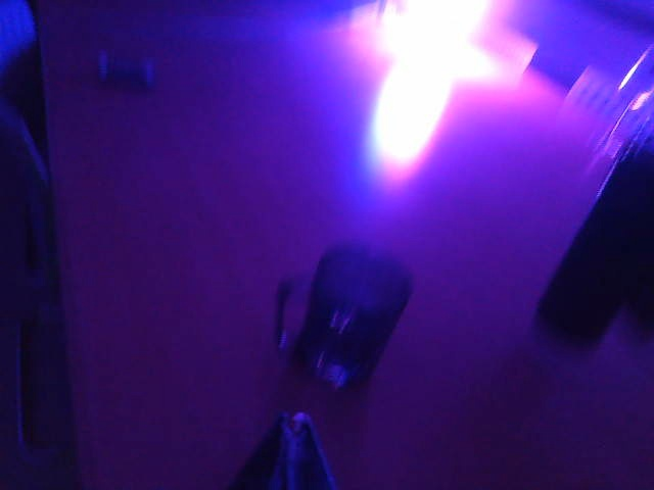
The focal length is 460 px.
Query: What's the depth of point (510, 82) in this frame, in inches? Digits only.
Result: 52.3
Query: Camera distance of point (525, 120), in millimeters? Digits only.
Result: 1080
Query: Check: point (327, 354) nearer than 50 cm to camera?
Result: Yes.
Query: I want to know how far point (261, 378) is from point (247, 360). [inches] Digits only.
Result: 0.8
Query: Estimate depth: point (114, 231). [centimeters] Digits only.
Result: 46.4
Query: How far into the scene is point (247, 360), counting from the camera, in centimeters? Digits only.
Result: 38.1
